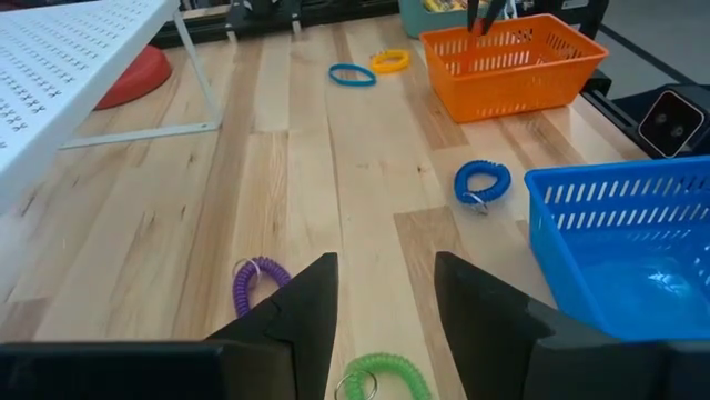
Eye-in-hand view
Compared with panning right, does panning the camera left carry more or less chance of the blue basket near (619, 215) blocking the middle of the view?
Less.

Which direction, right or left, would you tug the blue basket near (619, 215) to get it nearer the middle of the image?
Left.

